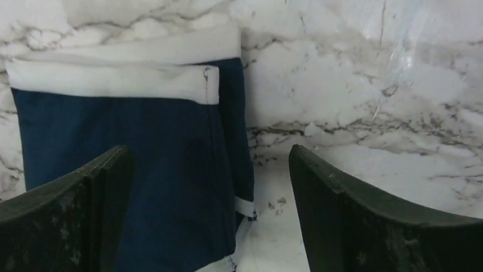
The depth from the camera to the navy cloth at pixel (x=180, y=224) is 19 centimetres.
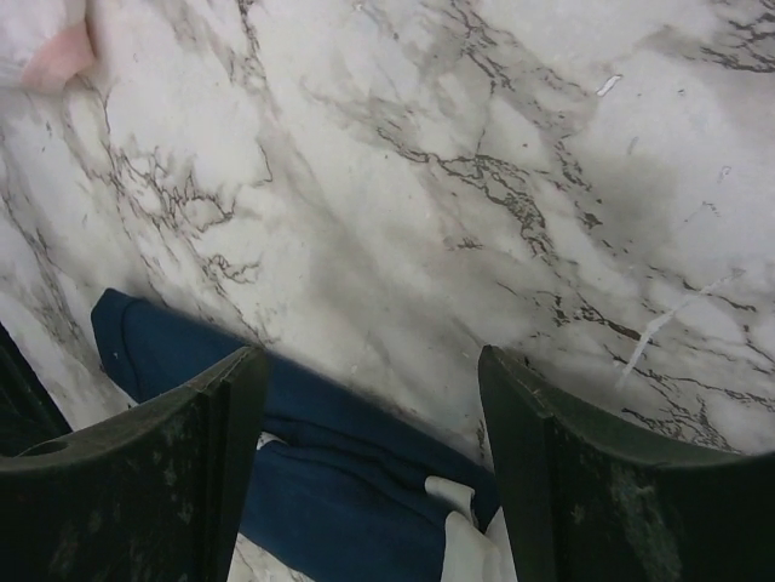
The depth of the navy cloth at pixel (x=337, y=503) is 18 centimetres.
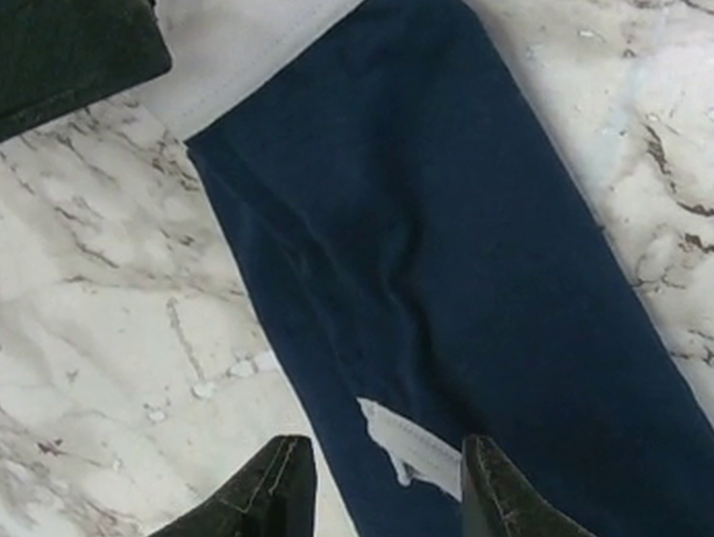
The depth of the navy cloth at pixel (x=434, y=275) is 18 centimetres.
